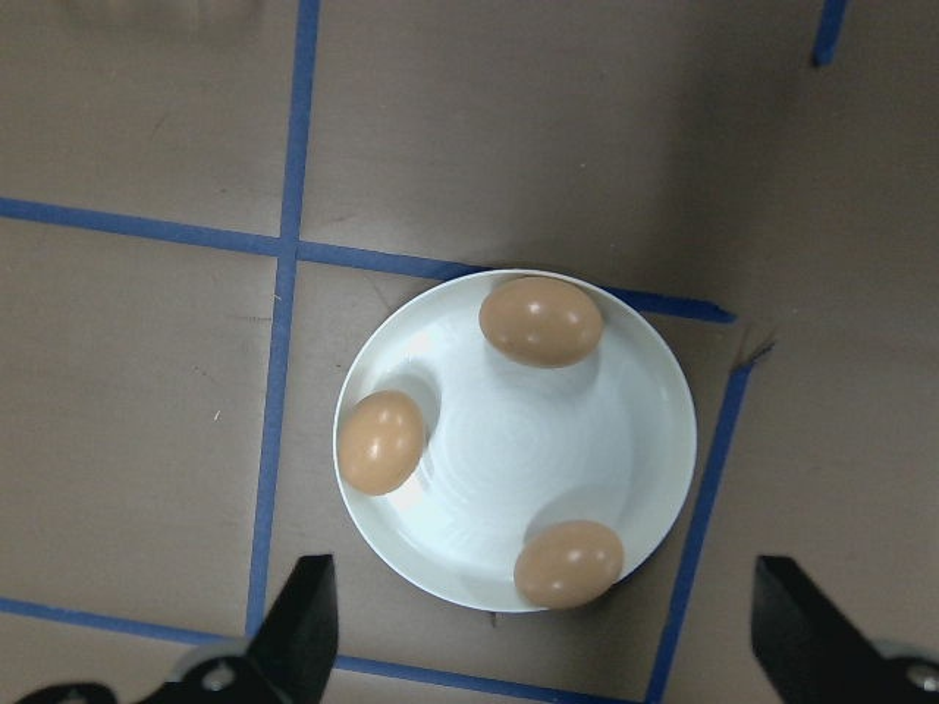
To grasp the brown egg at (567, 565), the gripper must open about 54 millimetres.
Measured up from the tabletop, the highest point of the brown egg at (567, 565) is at 41 millimetres.
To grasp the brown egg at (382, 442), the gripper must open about 40 millimetres.
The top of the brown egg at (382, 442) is 43 millimetres above the tabletop.
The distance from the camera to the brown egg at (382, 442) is 322 millimetres.
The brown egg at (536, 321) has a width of 57 millimetres.
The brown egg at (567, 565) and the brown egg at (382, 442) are 111 millimetres apart.
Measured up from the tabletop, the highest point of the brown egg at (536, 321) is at 37 millimetres.
